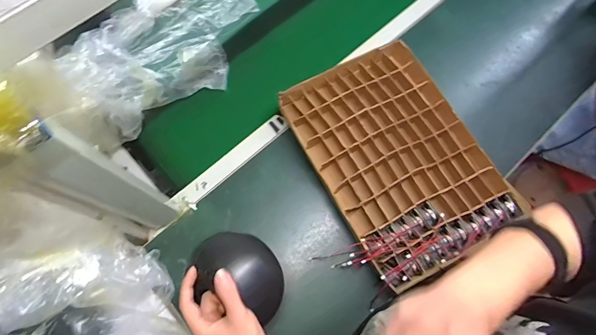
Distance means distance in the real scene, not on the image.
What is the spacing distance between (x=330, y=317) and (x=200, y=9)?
776mm

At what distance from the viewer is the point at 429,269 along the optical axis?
0.65 metres

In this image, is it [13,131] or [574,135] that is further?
[574,135]

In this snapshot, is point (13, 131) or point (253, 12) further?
point (253, 12)

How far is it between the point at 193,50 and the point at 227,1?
0.557 feet

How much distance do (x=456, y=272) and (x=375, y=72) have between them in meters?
0.56

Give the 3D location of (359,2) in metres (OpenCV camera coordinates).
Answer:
(0.196, -0.525, 1.123)

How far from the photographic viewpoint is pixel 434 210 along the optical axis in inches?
26.90

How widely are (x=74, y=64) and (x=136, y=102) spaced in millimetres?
142

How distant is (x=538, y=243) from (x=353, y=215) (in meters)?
0.37

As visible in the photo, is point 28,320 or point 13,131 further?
point 28,320

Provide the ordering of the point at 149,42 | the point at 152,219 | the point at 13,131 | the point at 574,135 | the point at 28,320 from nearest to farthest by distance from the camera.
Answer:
the point at 13,131
the point at 28,320
the point at 152,219
the point at 149,42
the point at 574,135

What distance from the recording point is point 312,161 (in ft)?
2.38

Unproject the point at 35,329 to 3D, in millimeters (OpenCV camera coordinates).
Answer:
(-409, 253, 550)

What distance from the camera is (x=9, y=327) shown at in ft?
1.64

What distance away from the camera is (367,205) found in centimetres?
68.7

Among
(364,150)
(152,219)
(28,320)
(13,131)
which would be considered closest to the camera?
(13,131)

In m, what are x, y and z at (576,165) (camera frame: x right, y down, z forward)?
(0.810, -0.006, 1.025)

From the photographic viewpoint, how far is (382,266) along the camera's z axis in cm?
65.7

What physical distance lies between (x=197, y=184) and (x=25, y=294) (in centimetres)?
33.5

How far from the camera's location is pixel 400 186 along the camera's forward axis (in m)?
0.70

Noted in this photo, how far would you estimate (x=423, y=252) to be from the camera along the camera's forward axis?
2.160 ft

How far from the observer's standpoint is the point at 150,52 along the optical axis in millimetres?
840
